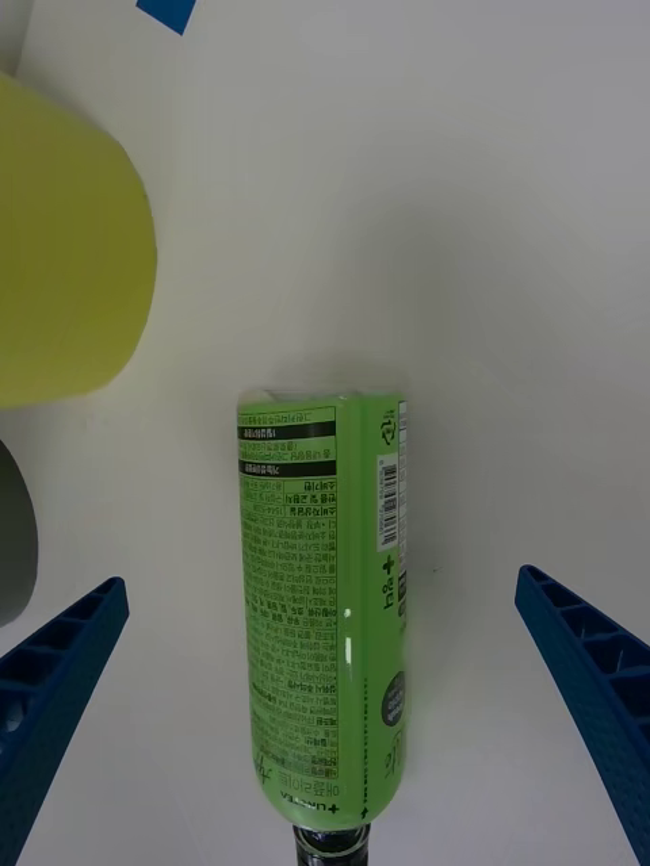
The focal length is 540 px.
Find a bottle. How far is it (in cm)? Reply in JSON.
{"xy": [324, 506], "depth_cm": 17.5}
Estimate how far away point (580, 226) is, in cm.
18.2
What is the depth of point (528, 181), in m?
0.189
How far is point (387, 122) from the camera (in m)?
0.212
